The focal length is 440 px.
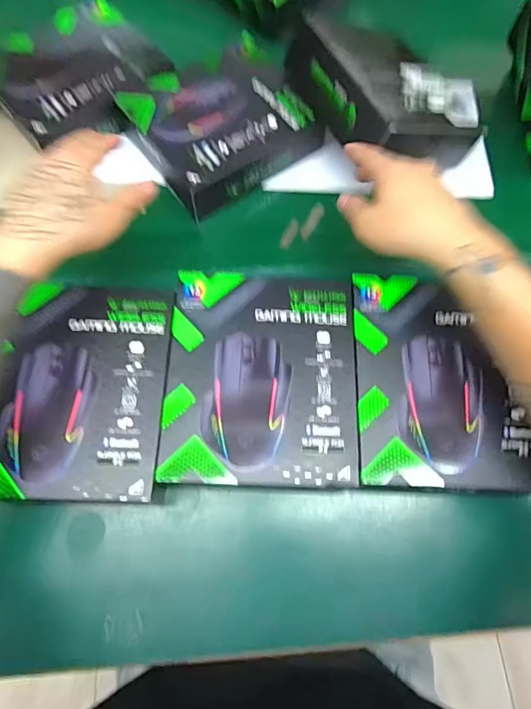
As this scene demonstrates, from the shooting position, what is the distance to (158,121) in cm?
47.1

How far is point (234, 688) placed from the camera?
357mm

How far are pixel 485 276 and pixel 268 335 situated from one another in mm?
171

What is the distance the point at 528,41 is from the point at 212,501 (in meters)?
0.594

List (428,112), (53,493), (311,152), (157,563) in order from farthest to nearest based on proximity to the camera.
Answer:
(311,152)
(428,112)
(157,563)
(53,493)

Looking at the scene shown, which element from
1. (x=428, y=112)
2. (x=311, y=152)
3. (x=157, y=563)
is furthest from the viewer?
(x=311, y=152)

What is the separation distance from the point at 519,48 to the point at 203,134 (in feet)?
1.230

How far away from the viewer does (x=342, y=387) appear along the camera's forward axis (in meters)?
0.363

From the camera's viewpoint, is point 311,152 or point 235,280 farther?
point 311,152

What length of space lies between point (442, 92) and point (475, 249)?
29.2cm

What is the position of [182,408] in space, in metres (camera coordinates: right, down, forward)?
(-0.067, 0.044, 0.354)

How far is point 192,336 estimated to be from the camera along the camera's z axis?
0.376 meters

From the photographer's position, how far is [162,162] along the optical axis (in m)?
0.472

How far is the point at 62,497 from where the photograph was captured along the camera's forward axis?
0.331 metres

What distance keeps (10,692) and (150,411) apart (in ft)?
0.731

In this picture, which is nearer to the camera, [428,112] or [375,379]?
[375,379]

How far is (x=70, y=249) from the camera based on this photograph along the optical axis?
1.043 ft

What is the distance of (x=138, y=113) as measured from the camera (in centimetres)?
47.4

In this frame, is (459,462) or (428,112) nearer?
(459,462)

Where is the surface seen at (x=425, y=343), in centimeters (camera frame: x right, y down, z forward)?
(13.8, -0.9, 37.6)

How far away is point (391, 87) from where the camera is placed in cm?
45.5

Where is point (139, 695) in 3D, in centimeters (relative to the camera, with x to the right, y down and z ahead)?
(-9.8, 26.6, 34.2)

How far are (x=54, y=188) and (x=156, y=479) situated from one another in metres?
0.225
